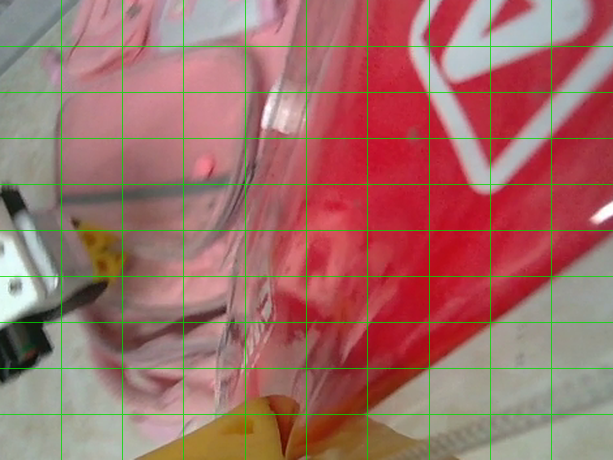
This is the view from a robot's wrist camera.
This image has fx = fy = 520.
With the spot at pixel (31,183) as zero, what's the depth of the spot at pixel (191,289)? -29.5 cm
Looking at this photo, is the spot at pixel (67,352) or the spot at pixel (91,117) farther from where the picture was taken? the spot at pixel (67,352)
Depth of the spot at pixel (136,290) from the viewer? 36.0 cm
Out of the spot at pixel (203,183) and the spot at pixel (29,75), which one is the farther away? the spot at pixel (29,75)
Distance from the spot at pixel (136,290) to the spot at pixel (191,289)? 5.6 cm
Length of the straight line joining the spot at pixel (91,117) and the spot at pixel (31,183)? 27.0 cm
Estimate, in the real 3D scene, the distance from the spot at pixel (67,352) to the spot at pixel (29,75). 41.3 cm
